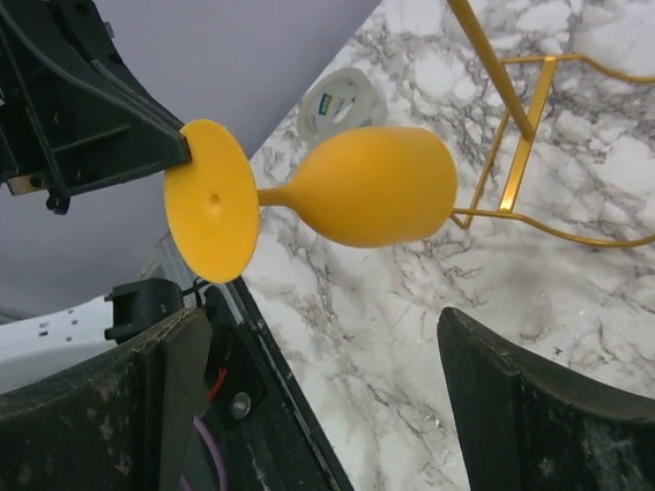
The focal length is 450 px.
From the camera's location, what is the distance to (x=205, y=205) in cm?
21.8

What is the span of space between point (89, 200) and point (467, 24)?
614 mm

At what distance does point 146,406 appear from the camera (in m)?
0.100

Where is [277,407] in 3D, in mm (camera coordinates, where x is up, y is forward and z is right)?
(-175, 486, -54)

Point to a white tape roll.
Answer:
(341, 101)

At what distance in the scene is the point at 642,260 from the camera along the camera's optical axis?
32.7 cm

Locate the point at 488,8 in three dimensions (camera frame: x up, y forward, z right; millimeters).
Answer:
(275, 525, 187)

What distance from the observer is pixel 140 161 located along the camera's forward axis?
0.227 m

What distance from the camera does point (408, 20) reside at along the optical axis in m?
0.606

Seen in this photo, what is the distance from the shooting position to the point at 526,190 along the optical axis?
407 millimetres

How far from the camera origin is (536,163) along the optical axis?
41.1 centimetres

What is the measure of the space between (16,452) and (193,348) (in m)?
0.071

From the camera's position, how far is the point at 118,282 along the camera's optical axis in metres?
0.796

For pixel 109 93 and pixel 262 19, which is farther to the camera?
pixel 262 19

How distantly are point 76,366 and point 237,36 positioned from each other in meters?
0.643

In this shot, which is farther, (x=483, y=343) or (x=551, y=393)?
(x=483, y=343)

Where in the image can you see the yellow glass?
(364, 187)

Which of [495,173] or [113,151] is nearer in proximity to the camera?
[113,151]

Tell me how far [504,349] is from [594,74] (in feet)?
1.354
